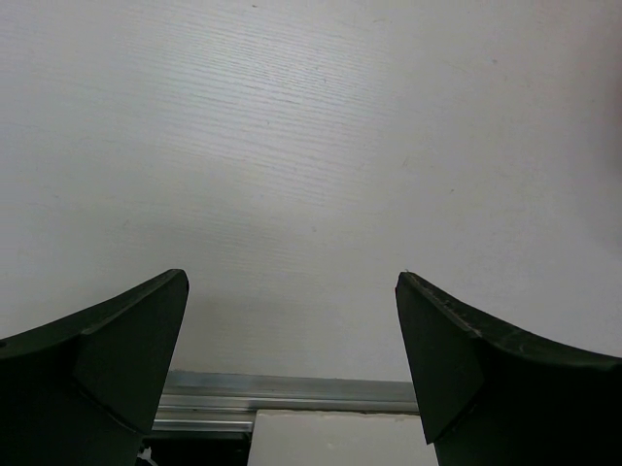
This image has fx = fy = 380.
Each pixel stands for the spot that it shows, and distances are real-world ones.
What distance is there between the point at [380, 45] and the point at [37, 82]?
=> 10.1 inches
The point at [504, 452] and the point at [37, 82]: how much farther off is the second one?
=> 7.4 inches
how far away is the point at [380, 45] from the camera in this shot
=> 12.1 inches
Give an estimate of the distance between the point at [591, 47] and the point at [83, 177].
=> 17.9 inches
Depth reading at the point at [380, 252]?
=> 13.2 inches
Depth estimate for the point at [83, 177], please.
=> 10.8 inches
